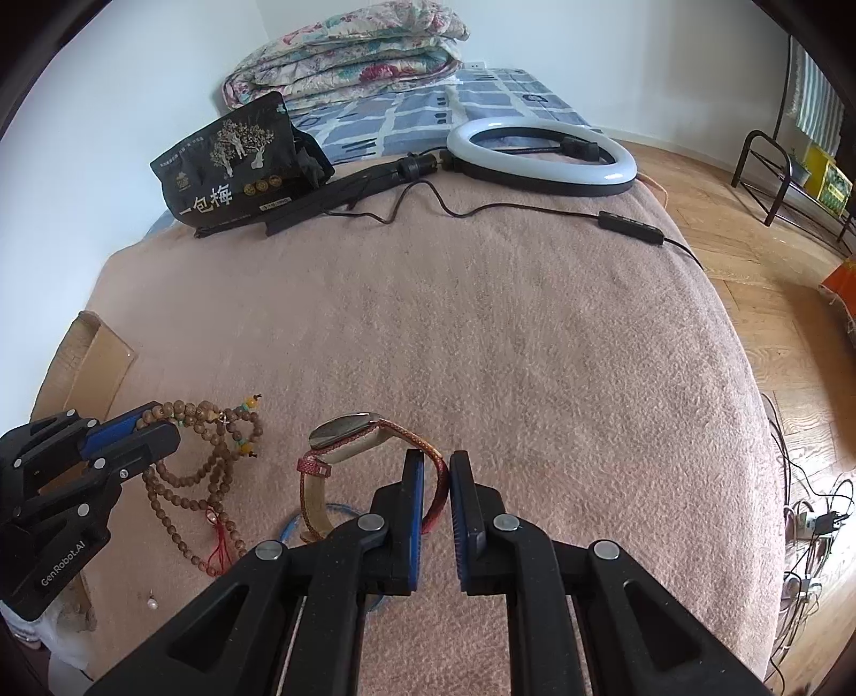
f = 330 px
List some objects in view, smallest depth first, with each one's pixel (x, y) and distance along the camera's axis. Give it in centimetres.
- black snack bag: [250, 162]; 28.1 cm
- white ring light: [624, 170]; 28.3 cm

